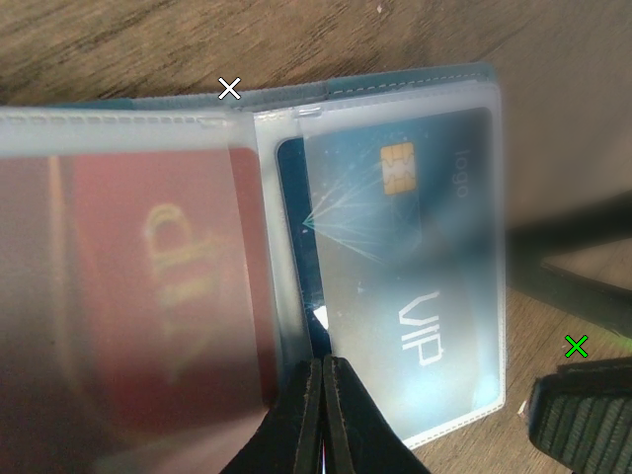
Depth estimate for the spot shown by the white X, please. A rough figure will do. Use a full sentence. By my estimate, the spot shown by the white X is 8 cm from the camera.
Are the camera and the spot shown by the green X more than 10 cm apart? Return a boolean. True
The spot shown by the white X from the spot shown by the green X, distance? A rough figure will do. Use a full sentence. The 3D distance between the spot shown by the white X and the spot shown by the green X comes to 18 cm.
